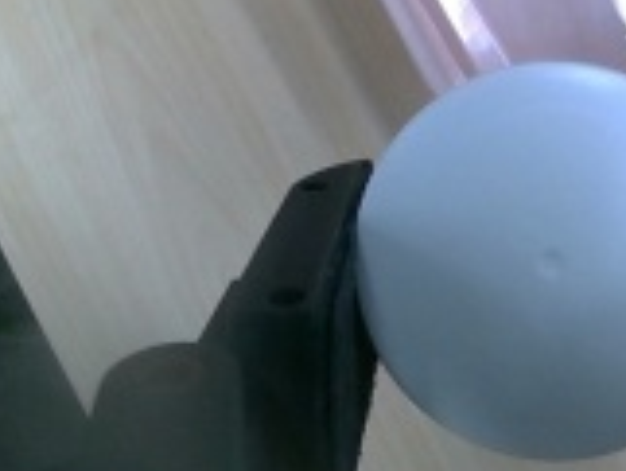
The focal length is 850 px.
(1) Is the gap between the camera and the surface at (355, 52) smaller than 20 cm?
Solution: no
(2) Is the gap between the camera and the pale blue ball near (557, 286) smaller than 6 cm?
Solution: no
(3) Is the gap between the camera and the surface at (507, 208) smaller than 10 cm?
Solution: yes
(4) Is the gap between the camera and the surface at (379, 110) smaller than 70 cm?
Solution: yes
(5) Is the gap between the camera and the surface at (21, 328) smaller than 100 cm?
Solution: yes
(6) Is the gap between the camera and the surface at (278, 453) smaller than 20 cm?
Solution: yes
(7) At what distance from the camera does the surface at (138, 332) appear?
Solution: roughly 32.5 cm
(8) How far from the camera would you say the surface at (1, 274) is?
Solution: roughly 46.2 cm
